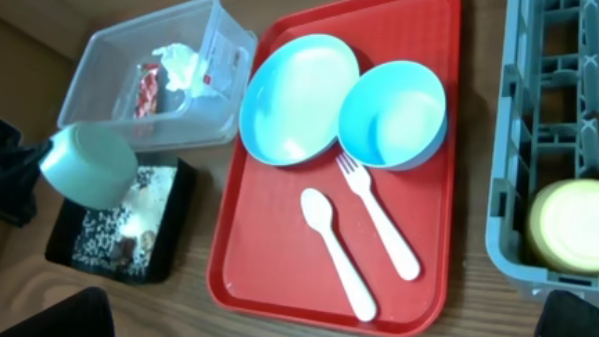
I'd like to know which is nearer the camera: the surface at (440,13) or the surface at (595,113). Reply in plain English.

Should be the surface at (595,113).

Can you tell how far the surface at (459,272) is from the camera, in mm? Reply in plain English.

The camera is 413 millimeters from the surface at (459,272).

what depth is the surface at (64,169) at
(in mm) Reply in plain English.

Around 518 millimeters.

